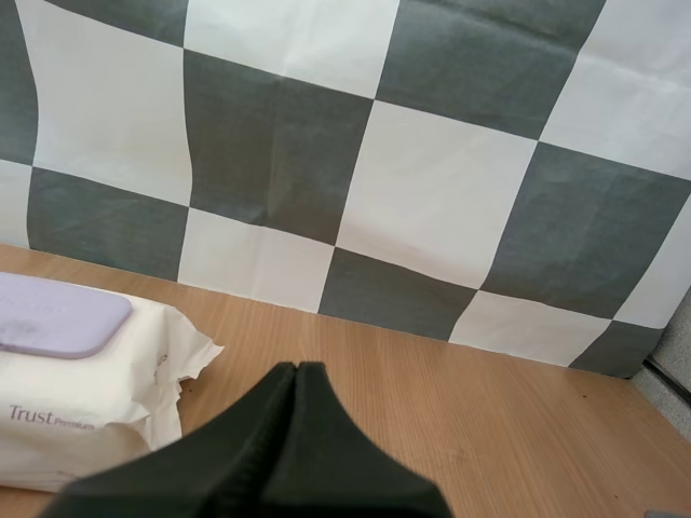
(1) In this picture, how far from the camera is the lid at (53, 315)?
Solution: ~23.8 cm
(2) What depth would a depth sensor at the camera report for the point at (267, 92)?
Solution: ~34.5 cm
(3) How much more depth does the point at (580, 296) have than the point at (120, 435)?
Solution: ~22.8 cm
(4) 20 cm: is the point at (17, 171) farther than that from the camera? Reply YES or NO.
Solution: YES
(5) Report the point-to-point distance between the point at (423, 216) and the lid at (53, 315).
Solution: ~30.2 cm
